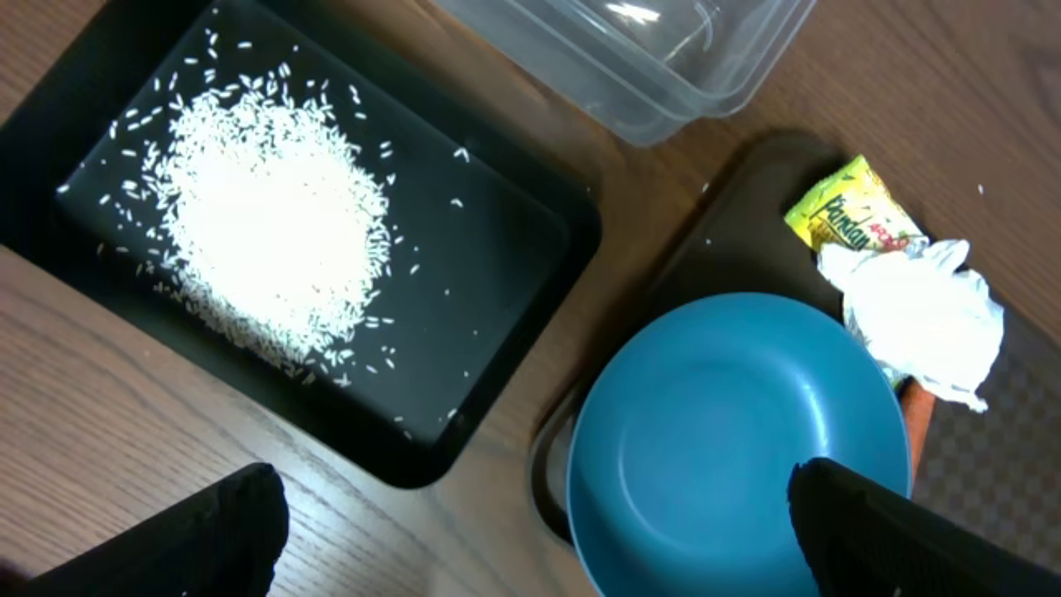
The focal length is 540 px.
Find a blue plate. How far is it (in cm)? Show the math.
Location: (741, 390)
Edge pixels: (574, 445), (907, 445)
Size in the image = 907 - 574 = 333 px
Real size ≈ 19.2 cm
Distance from the camera = focal length * real size / size in the image = 540 * 19.2 / 333 = 31.1 cm
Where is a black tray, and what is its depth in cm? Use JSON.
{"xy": [499, 251], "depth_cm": 32.5}
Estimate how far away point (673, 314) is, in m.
0.30
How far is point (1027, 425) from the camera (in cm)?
37.4
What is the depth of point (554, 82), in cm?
32.8
